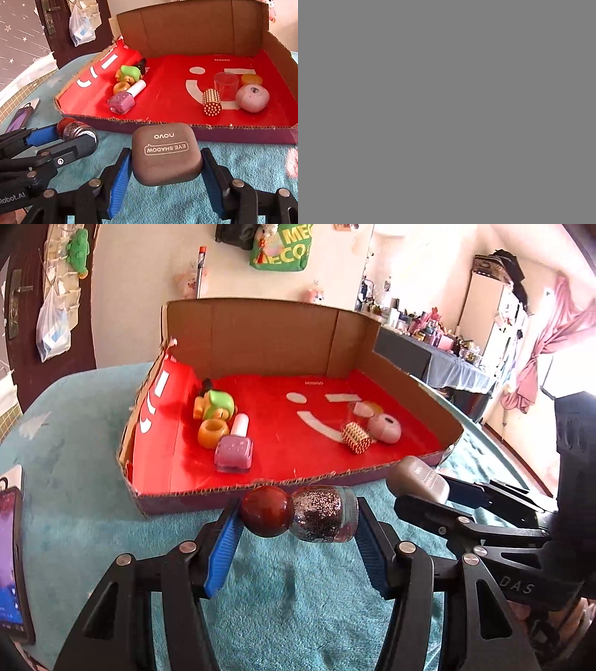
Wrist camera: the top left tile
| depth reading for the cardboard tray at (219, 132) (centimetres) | 15.8 |
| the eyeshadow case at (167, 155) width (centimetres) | 4.5 |
